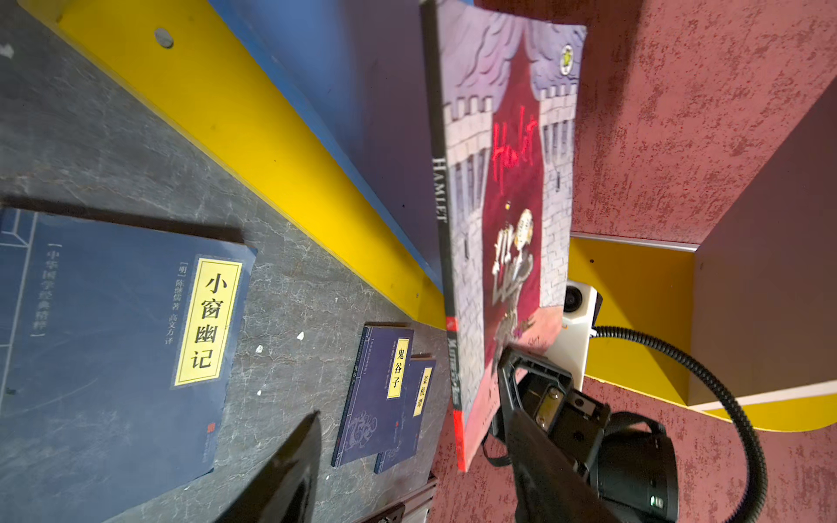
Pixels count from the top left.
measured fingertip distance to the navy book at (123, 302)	8 inches
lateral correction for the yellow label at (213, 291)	Left
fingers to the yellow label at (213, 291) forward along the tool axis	5 inches
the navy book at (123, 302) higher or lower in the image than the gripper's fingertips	Higher
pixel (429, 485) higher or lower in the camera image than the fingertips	Lower
